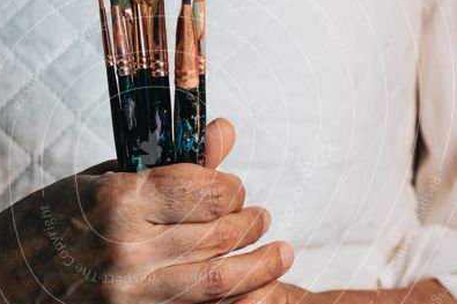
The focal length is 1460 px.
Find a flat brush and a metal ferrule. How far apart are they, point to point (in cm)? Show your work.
Flat brush: at (186, 65), depth ≈ 63.0 cm
Metal ferrule: at (186, 51), depth ≈ 62.7 cm
Gap in the image plane ≈ 0.6 cm
Depth gap = 63.0 - 62.7 = 0.3 cm
Straight-line distance = √(gap in the image plane² + depth gap²) = √(0.6² + 0.3²) = 0.7 cm
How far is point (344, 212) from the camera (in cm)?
73.4
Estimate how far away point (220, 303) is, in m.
0.661
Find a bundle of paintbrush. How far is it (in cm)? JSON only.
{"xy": [153, 64], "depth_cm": 62.7}
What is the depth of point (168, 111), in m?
0.632
